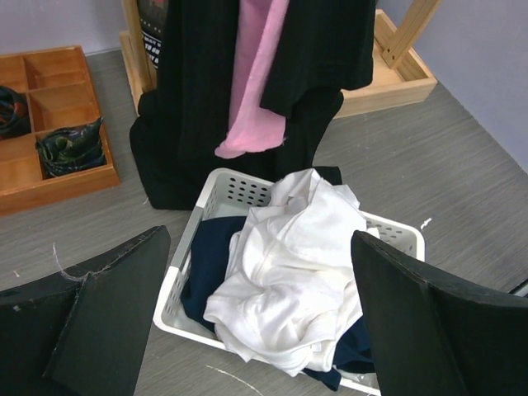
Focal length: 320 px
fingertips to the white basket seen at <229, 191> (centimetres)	31.8
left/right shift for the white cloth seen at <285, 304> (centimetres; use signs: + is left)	-2.2
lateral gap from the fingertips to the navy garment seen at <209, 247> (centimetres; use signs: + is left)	6.4
